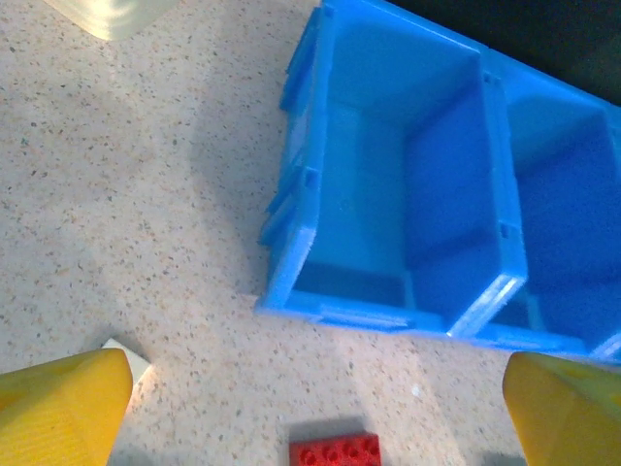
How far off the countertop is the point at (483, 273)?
It's 95 mm up.

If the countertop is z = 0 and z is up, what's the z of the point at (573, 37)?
Its height is 58 mm.

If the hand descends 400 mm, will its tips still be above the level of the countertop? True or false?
false

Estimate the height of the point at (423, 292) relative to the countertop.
Its height is 24 mm.

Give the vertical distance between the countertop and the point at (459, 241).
Its height is 73 mm.

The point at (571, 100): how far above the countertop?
It's 108 mm up.

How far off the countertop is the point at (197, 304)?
Its height is 0 mm.

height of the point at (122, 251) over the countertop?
It's 0 mm up.

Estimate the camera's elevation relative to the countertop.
It's 291 mm up.

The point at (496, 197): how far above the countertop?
It's 111 mm up.

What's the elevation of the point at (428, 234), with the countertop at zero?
Its height is 35 mm.

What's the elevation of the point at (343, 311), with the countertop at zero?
It's 51 mm up.

